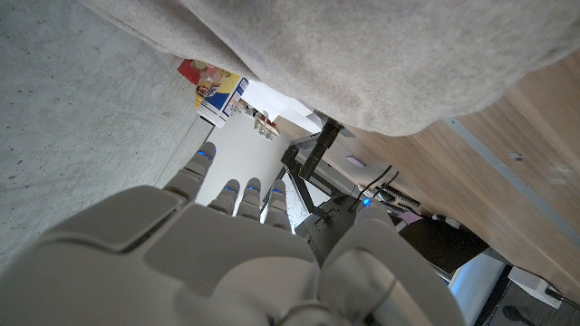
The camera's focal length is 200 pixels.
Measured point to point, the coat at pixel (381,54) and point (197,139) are 1.76 metres apart.
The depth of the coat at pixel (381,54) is 0.14 metres.
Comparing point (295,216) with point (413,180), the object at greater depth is point (295,216).
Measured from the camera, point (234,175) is 2.13 metres away.
